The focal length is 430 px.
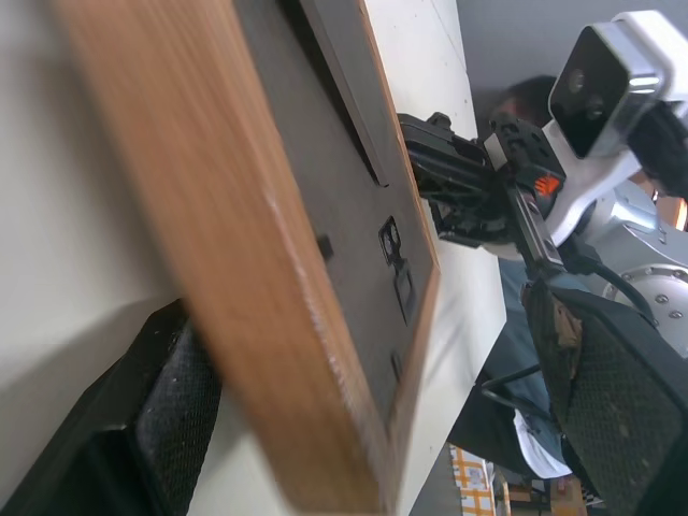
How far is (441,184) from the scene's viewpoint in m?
0.201

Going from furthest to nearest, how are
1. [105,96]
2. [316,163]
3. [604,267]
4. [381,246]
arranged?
[604,267] > [381,246] > [316,163] > [105,96]

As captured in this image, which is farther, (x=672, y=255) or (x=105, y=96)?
(x=672, y=255)

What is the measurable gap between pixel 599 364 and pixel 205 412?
0.067 metres

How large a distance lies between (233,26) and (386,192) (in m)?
0.081

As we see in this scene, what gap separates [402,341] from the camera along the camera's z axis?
119 mm

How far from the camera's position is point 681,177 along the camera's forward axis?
14.4cm

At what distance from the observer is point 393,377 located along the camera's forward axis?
0.102 meters

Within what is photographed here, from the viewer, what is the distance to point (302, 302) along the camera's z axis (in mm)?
64

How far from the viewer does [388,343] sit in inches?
4.11

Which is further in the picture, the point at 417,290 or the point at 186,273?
the point at 417,290

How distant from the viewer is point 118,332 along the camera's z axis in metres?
0.078

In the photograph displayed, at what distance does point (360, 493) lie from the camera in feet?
0.244

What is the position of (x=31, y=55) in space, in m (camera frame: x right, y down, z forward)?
(-0.052, -0.034, 0.069)

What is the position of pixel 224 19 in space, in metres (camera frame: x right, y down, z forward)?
(-0.017, -0.034, 0.060)

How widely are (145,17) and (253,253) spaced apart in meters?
0.035

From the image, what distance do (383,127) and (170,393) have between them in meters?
0.106

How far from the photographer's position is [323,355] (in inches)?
2.62

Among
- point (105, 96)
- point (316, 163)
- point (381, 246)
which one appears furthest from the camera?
point (381, 246)

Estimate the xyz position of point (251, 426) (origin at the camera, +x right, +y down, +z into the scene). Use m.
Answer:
(-0.016, 0.029, 0.075)

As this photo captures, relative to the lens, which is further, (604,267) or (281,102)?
(604,267)

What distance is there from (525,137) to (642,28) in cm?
6.0

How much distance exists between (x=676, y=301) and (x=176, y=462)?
27.7 centimetres
